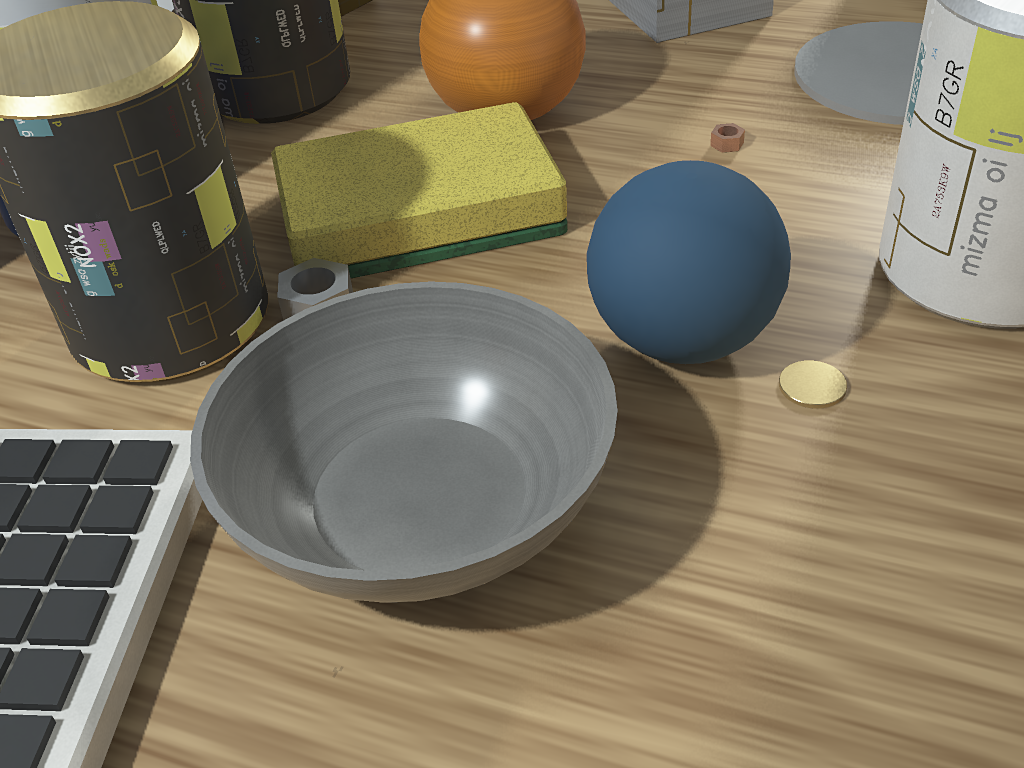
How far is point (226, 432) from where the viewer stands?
1.055 feet

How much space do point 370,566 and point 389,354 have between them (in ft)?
0.253

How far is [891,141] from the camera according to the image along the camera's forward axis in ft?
1.551

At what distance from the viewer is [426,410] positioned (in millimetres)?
357

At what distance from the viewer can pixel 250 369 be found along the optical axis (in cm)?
33.4

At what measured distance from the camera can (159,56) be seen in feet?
1.069

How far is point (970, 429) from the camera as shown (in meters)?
0.343

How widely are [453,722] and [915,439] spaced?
0.554 feet

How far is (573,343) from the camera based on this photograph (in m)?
0.329

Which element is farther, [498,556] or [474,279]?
[474,279]

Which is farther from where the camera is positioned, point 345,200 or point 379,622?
point 345,200

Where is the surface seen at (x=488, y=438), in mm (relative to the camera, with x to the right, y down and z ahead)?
(-7, 17, 347)

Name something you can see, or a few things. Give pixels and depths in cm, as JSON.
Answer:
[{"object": "can", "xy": [126, 190], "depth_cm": 33.1}, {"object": "nut", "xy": [311, 283], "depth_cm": 41.1}]

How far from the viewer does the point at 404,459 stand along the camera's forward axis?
0.343 metres

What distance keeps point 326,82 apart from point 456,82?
3.15 inches

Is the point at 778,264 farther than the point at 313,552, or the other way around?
the point at 778,264

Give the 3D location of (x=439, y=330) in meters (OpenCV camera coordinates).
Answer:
(-0.024, -0.018, 0.357)

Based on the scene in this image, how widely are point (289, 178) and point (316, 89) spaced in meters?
0.099
